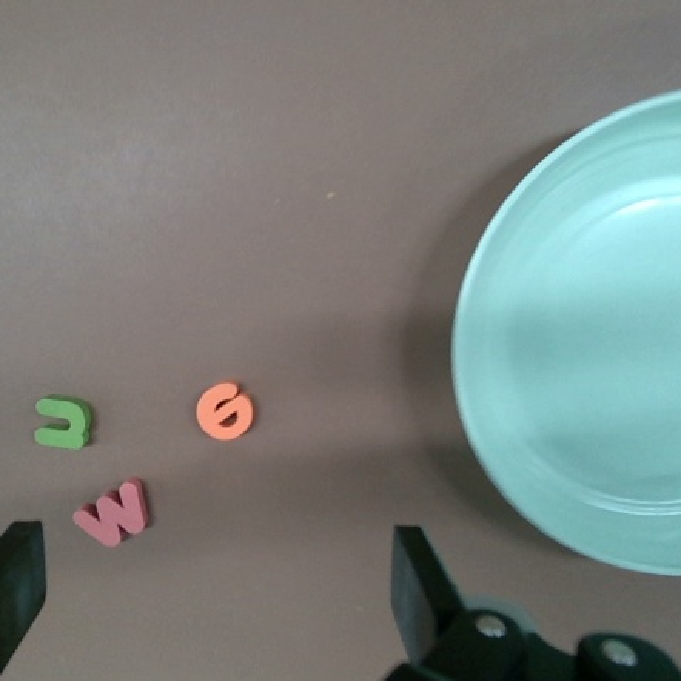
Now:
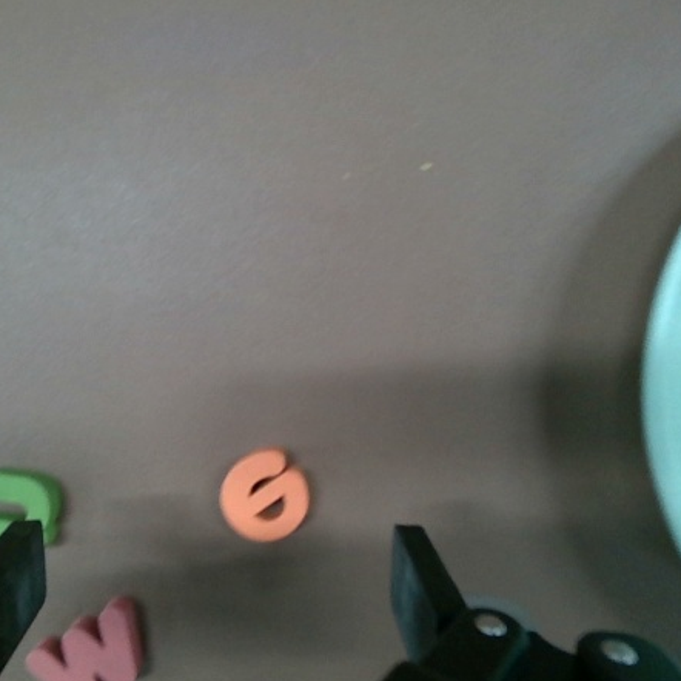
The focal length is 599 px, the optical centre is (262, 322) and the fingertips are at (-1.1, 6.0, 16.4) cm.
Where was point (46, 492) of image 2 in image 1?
[82, 411]
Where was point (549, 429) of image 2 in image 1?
[408, 369]
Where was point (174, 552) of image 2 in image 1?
[166, 447]
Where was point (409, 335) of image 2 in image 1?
[319, 306]
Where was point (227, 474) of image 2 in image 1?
[200, 397]
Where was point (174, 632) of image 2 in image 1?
[167, 499]
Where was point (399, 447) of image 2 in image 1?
[313, 380]
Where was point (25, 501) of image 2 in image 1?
[69, 417]
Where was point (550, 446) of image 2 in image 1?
[410, 379]
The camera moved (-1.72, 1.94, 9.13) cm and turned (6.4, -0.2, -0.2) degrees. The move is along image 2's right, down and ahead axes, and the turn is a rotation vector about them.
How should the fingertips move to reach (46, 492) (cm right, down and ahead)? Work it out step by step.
Match in image 1: (82, 411)
Lens distortion: small
Without the rotation = (82, 411) rotated by (-6.4, 0.2, 0.2) degrees = (80, 480)
Parallax in x = 80 - 46 = 34 px
Pixels from centre = 80 - 262 = -182 px
Depth = (focal length * move right - pixels from centre * move ahead) / parallax = (599 * (-1.72) - (-182) * 9.13) / 34 = (-1030.28 - (-1661.66)) / 34 = 631.38 / 34 = 18.6 cm
Right of the camera = (x - centre x) * depth / focal length = (46 - 262) * 18.6 / 599 = -6.7 cm
Down from the camera = (y - centre y) * depth / focal length = (492 - 322) * 18.6 / 599 = 5.3 cm
From the fingertips = (right, down, depth) - fingertips = (-6.7, 5.3, 18.6) - (-1.1, 6.0, 16.4) = (-5.6, -0.7, 2.2) cm
If I closed now, would that point be between the fingertips? no
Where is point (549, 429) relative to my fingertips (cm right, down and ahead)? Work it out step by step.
Match in image 1: (408, 369)
Lens distortion: small
Without the rotation = (408, 369) rotated by (-6.4, 0.2, 0.2) degrees = (412, 438)
Parallax in x = 412 - 549 = -137 px
Pixels from centre = 412 - 262 = 150 px
Depth = (focal length * move right - pixels from centre * move ahead) / parallax = (599 * (-1.72) - 150 * 9.13) / (-137) = (-1030.28 - 1369.5) / (-137) = -2399.78 / (-137) = 17.5 cm
Right of the camera = (x - centre x) * depth / focal length = (549 - 262) * 17.5 / 599 = 8.4 cm
Down from the camera = (y - centre y) * depth / focal length = (429 - 322) * 17.5 / 599 = 3.1 cm
From the fingertips = (right, down, depth) - fingertips = (8.4, 3.1, 17.5) - (-1.1, 6.0, 16.4) = (9.5, -2.9, 1.1) cm
If I closed now, would that point be between the fingertips? no
